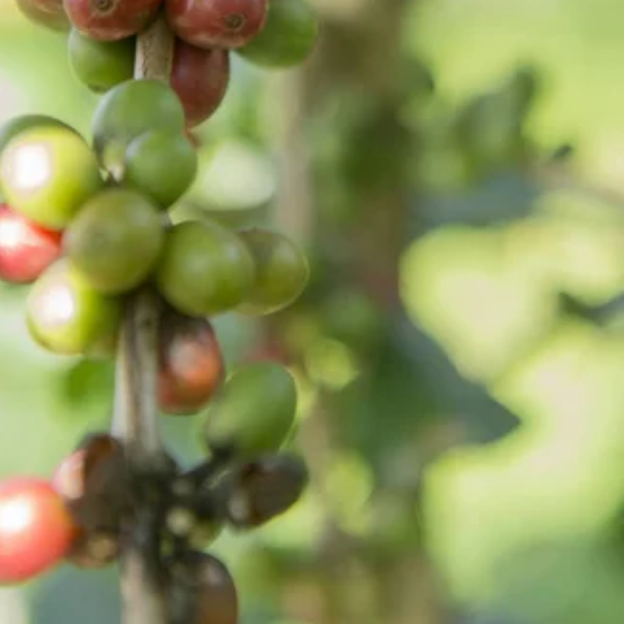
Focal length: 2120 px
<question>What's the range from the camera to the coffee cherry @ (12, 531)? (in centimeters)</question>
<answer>Looks like 28.1 centimeters.</answer>
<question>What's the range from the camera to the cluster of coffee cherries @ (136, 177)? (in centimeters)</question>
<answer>Looks like 28.4 centimeters.</answer>
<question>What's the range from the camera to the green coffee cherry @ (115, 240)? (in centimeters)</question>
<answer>Looks like 27.1 centimeters.</answer>
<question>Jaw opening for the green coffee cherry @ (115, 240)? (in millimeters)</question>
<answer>Around 13 millimeters, I'd say.</answer>
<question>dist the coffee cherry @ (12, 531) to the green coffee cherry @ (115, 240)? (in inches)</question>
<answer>Just about 1.7 inches.</answer>
